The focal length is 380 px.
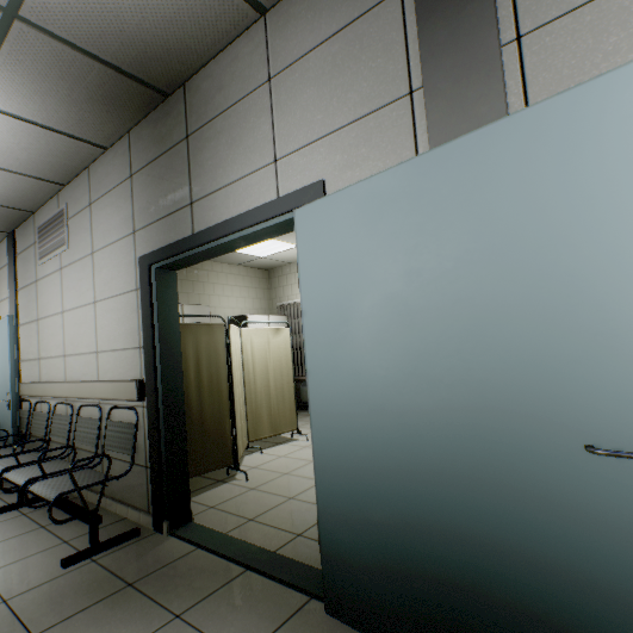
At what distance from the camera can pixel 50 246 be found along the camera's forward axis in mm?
4279

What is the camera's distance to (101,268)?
3.53 metres

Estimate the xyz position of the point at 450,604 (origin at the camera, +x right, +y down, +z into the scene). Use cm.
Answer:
(50, 109, 143)

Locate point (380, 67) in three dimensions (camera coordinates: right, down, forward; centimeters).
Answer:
(29, -115, 184)

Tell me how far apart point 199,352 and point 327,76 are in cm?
278

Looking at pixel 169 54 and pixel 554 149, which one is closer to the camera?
pixel 554 149

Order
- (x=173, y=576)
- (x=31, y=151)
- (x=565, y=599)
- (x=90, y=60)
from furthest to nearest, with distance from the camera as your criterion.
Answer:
(x=31, y=151)
(x=90, y=60)
(x=173, y=576)
(x=565, y=599)

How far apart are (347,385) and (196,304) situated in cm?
549

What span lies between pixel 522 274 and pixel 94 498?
13.4 ft

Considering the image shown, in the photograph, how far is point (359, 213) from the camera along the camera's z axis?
1731 millimetres

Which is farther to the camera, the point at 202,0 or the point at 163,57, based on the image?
the point at 163,57

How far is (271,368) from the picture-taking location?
17.7 feet

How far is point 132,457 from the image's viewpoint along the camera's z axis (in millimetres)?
2913

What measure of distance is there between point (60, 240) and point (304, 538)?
3946 millimetres

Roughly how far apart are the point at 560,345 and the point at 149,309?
2.73 meters

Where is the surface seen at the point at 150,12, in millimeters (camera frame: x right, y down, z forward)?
(-942, -1714, 2167)

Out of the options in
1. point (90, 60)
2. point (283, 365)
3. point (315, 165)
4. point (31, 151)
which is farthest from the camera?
point (283, 365)

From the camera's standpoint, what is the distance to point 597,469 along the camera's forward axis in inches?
45.6

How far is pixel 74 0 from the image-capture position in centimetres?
204

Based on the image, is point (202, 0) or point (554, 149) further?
point (202, 0)

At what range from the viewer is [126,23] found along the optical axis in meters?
2.21

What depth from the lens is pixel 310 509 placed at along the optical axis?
312 centimetres

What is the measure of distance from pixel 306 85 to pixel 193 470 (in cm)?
340
